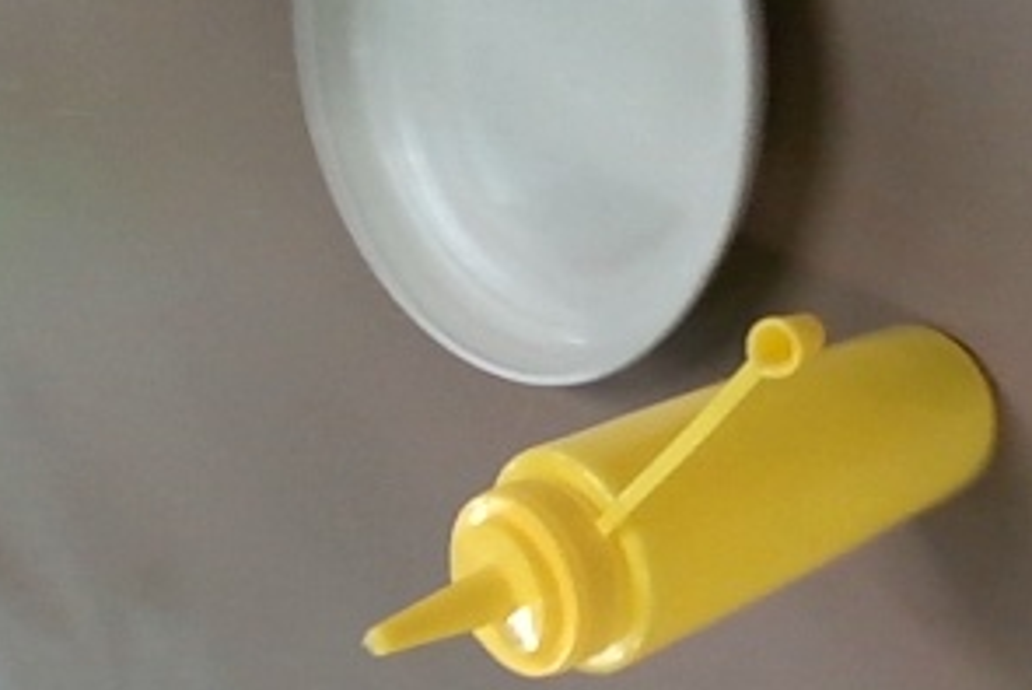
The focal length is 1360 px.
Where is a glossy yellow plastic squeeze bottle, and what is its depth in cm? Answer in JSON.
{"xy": [725, 499], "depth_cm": 27.0}
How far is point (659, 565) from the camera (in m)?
0.256
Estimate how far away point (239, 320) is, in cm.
62.9
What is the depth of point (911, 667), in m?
0.397
